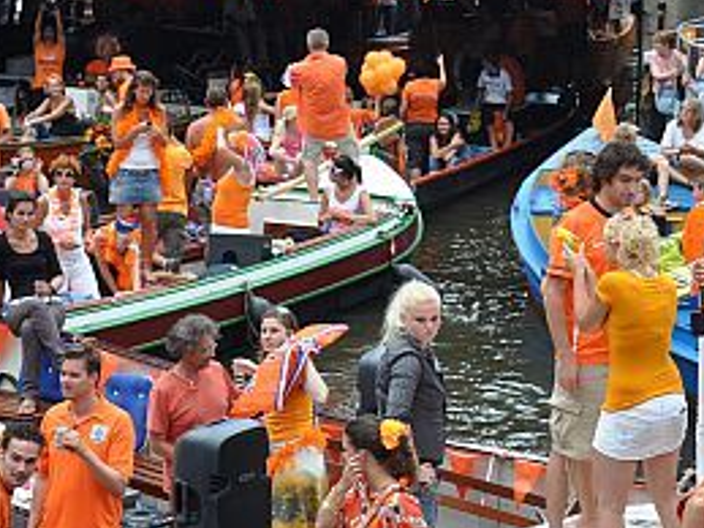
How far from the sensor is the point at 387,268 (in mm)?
21522

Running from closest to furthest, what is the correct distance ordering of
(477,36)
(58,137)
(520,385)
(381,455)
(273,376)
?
(381,455)
(273,376)
(520,385)
(58,137)
(477,36)

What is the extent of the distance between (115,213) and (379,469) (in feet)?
32.0

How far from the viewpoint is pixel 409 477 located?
10.7 m

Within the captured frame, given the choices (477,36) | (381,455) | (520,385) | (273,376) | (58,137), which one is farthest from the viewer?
(477,36)

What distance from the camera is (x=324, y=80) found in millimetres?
21006

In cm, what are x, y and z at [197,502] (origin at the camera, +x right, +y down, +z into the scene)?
(-69, 106, 1121)

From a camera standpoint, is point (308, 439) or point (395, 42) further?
point (395, 42)

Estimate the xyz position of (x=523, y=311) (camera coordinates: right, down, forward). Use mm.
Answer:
(1487, 413, 21926)

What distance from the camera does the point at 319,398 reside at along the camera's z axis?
12.8 meters

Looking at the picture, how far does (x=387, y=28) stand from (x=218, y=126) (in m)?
15.2

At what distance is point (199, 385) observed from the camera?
12478 mm

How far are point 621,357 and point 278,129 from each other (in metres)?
11.4

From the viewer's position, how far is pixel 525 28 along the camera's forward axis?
99.3ft

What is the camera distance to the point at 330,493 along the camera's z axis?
11685mm

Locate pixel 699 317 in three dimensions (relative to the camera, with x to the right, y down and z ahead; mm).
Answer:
(1925, 293, 13979)

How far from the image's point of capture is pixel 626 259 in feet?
35.0

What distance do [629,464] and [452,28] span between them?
2025 cm

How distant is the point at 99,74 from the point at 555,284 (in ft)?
53.0

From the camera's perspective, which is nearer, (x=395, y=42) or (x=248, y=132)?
(x=248, y=132)

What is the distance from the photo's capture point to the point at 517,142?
91.1 ft

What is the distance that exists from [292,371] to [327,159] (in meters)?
9.02

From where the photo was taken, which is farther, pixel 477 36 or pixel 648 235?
pixel 477 36
